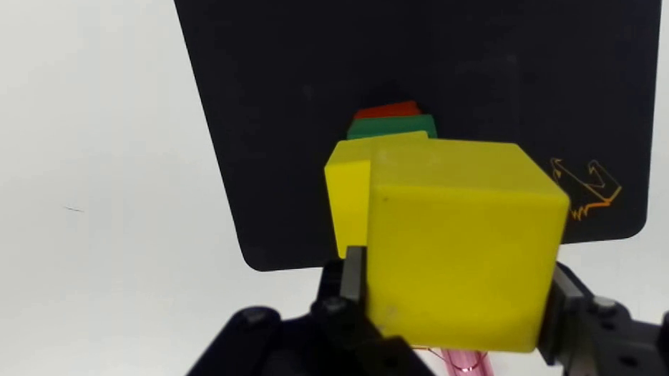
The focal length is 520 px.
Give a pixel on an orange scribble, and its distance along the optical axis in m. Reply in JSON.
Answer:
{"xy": [595, 204], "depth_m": 0.449}

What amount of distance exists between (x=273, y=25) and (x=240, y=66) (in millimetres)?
45

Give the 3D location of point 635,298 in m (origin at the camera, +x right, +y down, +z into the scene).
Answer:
(0.282, 0.104, 0.476)

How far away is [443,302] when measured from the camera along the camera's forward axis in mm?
144

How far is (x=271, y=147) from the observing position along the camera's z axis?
471mm

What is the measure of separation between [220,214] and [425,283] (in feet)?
1.268

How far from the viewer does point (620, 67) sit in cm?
40.8

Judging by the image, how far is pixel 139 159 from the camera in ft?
1.632

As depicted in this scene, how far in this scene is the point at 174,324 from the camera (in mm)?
563

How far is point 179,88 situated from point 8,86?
159 millimetres

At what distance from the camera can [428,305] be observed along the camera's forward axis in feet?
0.477

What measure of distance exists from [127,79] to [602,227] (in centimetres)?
43.9

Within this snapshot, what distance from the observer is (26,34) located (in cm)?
47.0

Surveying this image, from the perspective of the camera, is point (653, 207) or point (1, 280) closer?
point (653, 207)

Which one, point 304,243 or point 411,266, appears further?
point 304,243

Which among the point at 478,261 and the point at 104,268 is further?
the point at 104,268

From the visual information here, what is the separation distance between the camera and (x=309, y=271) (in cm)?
51.7

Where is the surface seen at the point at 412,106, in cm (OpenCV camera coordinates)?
(6.2, -6.5, 41.7)
